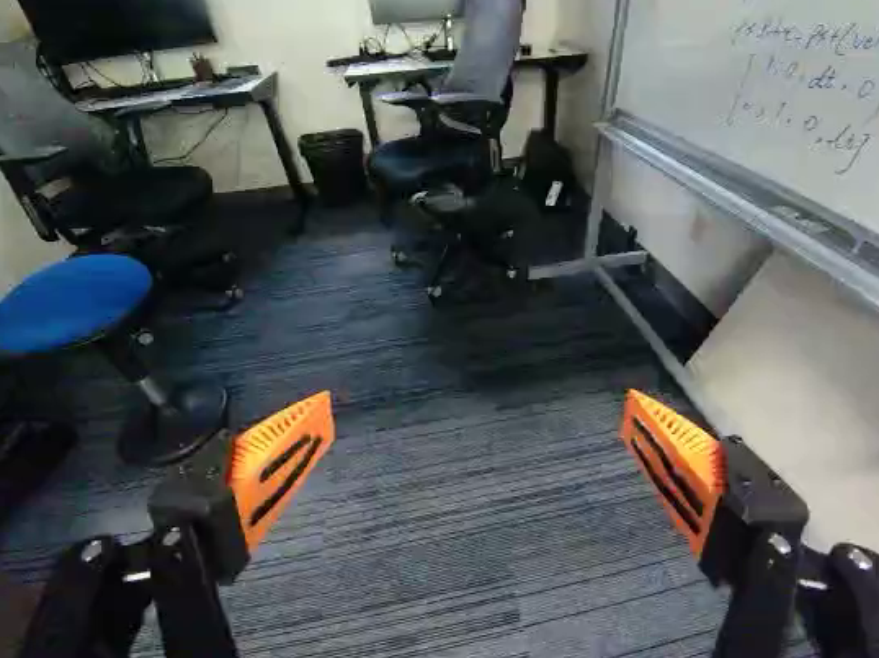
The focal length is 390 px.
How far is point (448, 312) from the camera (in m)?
1.619
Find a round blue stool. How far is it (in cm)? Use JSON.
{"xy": [72, 304], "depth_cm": 88.5}
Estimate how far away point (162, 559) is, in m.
0.095
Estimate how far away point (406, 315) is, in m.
1.619
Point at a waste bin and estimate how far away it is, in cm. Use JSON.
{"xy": [334, 164], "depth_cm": 233.3}
